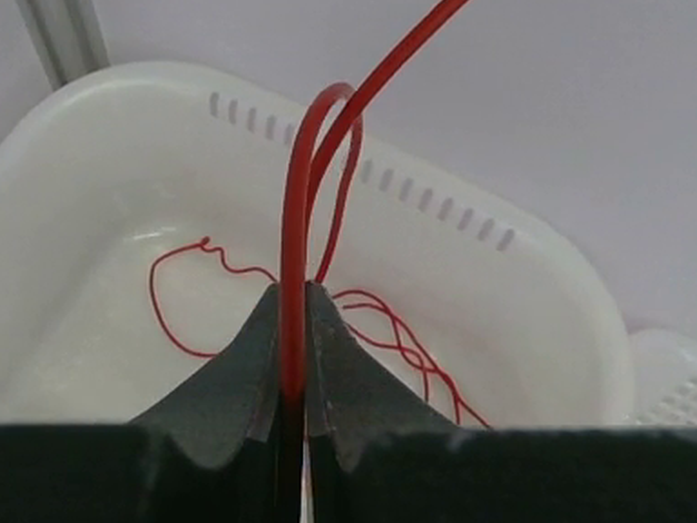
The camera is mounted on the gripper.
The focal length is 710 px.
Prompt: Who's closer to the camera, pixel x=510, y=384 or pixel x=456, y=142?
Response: pixel x=456, y=142

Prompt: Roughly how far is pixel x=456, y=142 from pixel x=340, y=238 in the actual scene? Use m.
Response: 0.13

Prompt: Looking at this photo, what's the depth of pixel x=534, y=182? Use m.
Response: 0.34

